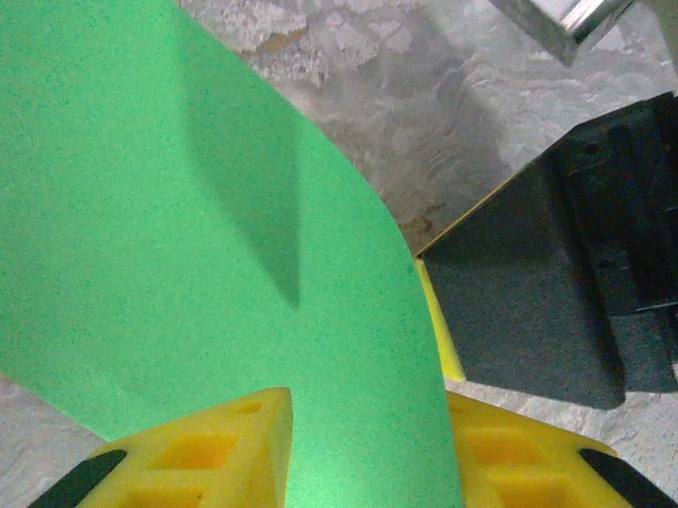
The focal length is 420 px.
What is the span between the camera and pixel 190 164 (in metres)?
0.108

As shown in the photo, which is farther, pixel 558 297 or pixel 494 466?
pixel 558 297

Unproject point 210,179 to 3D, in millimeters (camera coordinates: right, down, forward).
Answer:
(-35, -20, 109)

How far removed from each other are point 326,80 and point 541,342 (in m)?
0.105

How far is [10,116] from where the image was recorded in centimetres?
10.4

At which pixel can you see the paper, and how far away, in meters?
[212,233], 0.109 meters

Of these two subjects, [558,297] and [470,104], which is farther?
[470,104]

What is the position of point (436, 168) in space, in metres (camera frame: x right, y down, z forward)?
(0.035, -0.032, 0.155)

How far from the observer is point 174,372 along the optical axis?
0.353ft

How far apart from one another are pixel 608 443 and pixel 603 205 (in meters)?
0.146

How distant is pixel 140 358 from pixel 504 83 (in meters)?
0.166

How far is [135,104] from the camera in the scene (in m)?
0.108

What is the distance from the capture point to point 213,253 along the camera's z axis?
0.109m

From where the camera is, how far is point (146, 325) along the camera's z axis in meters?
0.107

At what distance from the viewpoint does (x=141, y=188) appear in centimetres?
10.8

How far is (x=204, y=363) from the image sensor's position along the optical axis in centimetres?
10.8

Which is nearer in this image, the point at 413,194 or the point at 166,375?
the point at 166,375

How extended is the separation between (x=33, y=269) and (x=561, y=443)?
0.399ft
